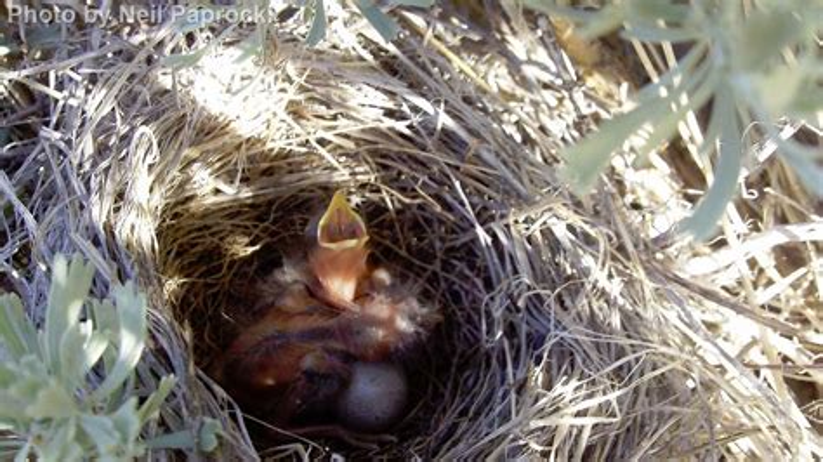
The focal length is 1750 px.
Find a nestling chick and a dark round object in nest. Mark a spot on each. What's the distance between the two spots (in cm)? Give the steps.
Nestling chick: at (327, 330), depth ~ 37.2 cm
Dark round object in nest: at (374, 396), depth ~ 35.8 cm
Offset in the image plane ~ 1.6 cm
Depth offset = 37.2 - 35.8 = 1.4 cm
Total distance = sqrt(offset in the image plane**2 + depth offset**2) = sqrt(1.6**2 + 1.4**2) = 2.1 cm
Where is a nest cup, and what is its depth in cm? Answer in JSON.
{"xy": [283, 226], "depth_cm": 38.4}
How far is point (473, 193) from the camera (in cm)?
35.4
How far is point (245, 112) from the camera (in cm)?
34.5
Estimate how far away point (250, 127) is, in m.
0.348
